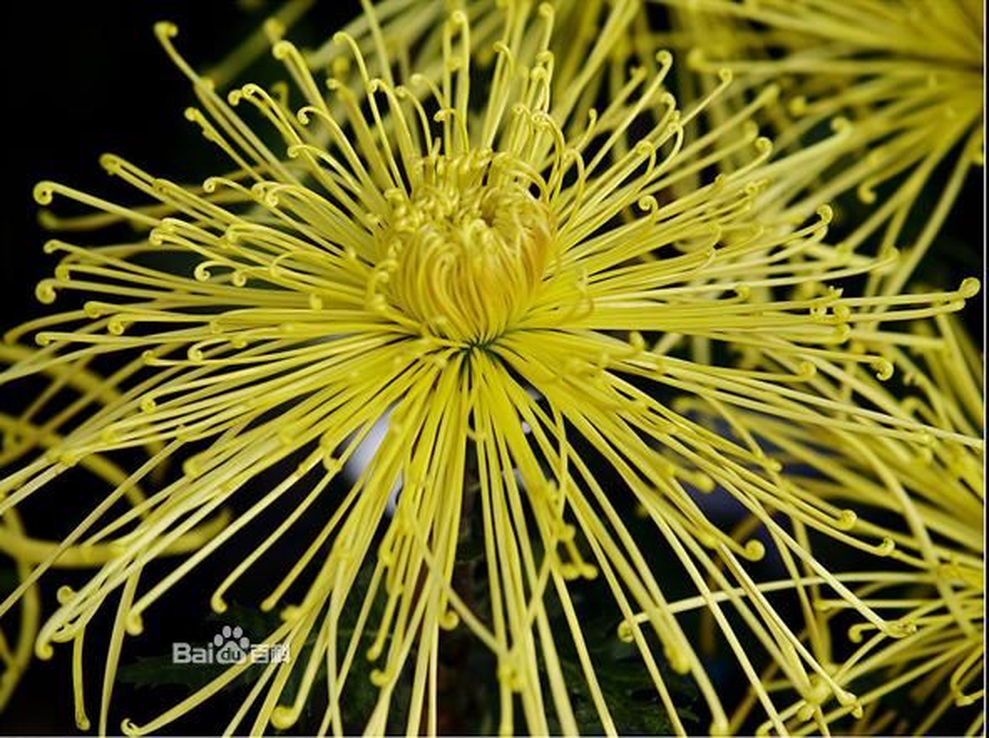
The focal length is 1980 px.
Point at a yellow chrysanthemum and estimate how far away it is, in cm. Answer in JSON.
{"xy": [919, 558], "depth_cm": 46.4}
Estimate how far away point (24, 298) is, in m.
0.495
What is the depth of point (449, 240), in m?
0.374
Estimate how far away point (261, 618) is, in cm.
37.8
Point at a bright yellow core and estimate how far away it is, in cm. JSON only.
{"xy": [464, 248], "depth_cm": 37.0}
